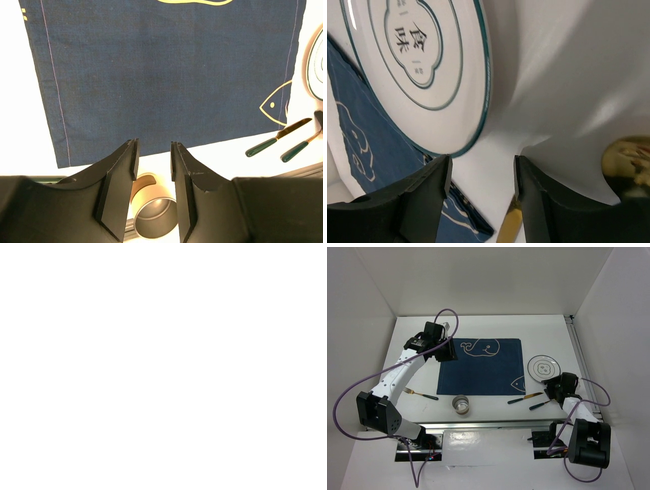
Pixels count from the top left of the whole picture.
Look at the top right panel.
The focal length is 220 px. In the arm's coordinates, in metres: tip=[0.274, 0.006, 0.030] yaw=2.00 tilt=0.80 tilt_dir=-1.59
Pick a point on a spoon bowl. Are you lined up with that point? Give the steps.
Spoon bowl: pixel (636, 162)
Going straight down, the gripper lands at: (498, 150)
Error right in the picture ≈ 0.080 m
Error up in the picture ≈ 0.035 m (as if seen from straight overhead; perspective puts the point's pixel below the landing spot)
Picture right, in the arm's axes = (cos(yaw), sin(yaw)) = (cos(2.00), sin(2.00)) = (-0.416, 0.909)
Picture up, in the arm's axes = (-sin(yaw), cos(yaw)) = (-0.909, -0.416)
Move = error right * picture right + error up * picture up = 0.080 * (-0.416, 0.909) + 0.035 * (-0.909, -0.416) = (-0.065, 0.058) m
New position = tip + move = (0.274, 0.006) + (-0.065, 0.058) = (0.209, 0.064) m
Length of the move = sqrt((-0.065)^2 + 0.058^2) = 0.087 m
Lined up (within 0.02 m)? 0.087 >= 0.02, so no
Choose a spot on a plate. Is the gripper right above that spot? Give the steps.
Plate: pixel (424, 61)
Going straight down, the gripper lands at: (498, 150)
Error right in the picture ≈ -0.072 m
Error up in the picture ≈ 0.053 m
Picture right, in the arm's axes = (cos(yaw), sin(yaw)) = (cos(2.00), sin(2.00)) = (-0.416, 0.909)
Picture up, in the arm's axes = (-sin(yaw), cos(yaw)) = (-0.909, -0.416)
Move = error right * picture right + error up * picture up = -0.072 * (-0.416, 0.909) + 0.053 * (-0.909, -0.416) = (-0.018, -0.087) m
New position = tip + move = (0.274, 0.006) + (-0.018, -0.087) = (0.256, -0.081) m
Length of the move = sqrt((-0.018)^2 + (-0.087)^2) = 0.089 m
Lined up (within 0.02 m)? 0.089 >= 0.02, so no
